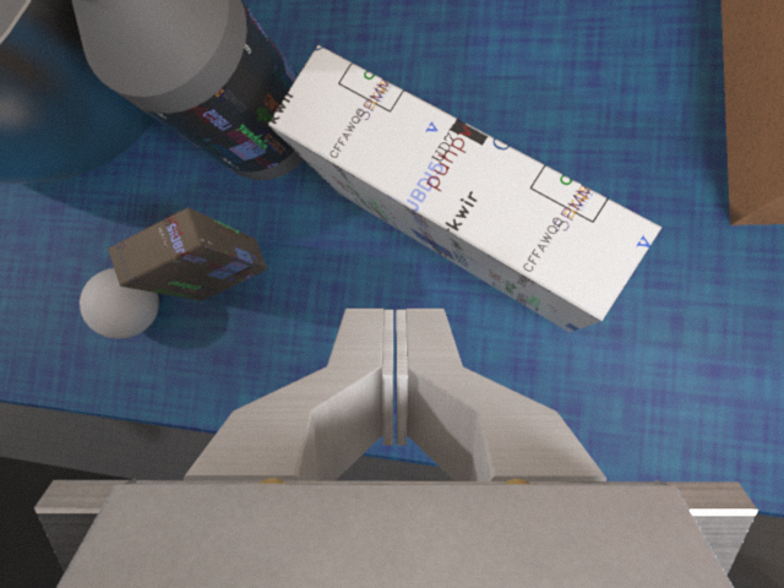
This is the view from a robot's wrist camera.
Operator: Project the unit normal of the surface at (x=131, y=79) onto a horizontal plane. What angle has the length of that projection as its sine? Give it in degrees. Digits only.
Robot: 57
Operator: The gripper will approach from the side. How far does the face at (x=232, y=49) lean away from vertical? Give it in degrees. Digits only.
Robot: 0
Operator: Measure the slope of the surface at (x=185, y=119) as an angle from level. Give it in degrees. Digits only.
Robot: 90
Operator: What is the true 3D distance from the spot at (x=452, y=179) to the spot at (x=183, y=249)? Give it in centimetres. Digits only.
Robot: 12.7
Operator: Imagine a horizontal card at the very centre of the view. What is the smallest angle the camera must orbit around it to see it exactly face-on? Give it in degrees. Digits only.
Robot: 13
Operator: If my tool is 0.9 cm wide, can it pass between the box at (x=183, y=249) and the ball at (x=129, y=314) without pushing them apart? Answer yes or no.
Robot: Yes
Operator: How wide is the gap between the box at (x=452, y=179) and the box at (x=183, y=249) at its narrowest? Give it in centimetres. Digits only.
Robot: 5.5
